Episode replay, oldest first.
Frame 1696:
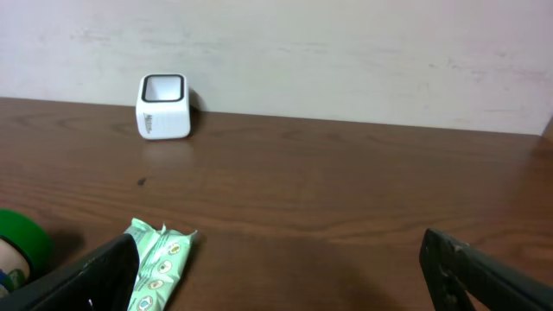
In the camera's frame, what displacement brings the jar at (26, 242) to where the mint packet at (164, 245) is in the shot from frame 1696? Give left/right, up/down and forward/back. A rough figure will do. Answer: Right 4 in, down 0 in, forward 1 in.
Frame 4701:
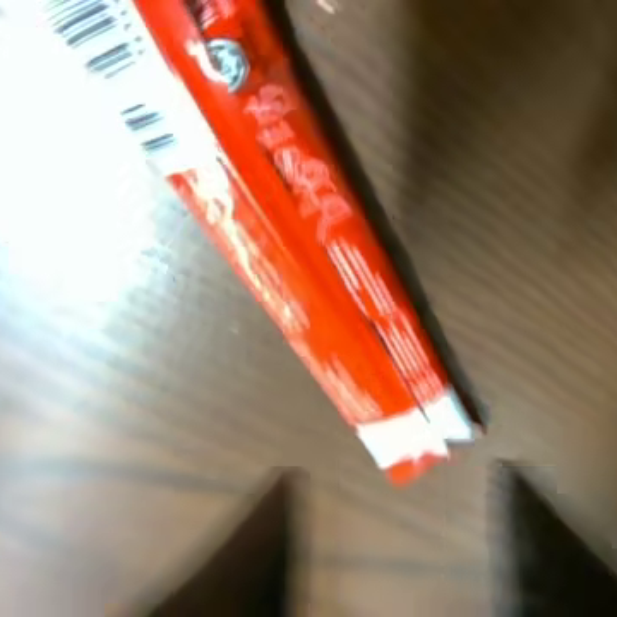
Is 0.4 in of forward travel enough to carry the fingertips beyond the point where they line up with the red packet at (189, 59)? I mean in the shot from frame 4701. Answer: No.
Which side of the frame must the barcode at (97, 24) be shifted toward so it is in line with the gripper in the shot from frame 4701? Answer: Right.
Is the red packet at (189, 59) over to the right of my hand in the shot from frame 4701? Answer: No.
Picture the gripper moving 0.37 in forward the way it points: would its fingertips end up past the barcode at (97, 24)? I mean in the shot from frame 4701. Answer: No.
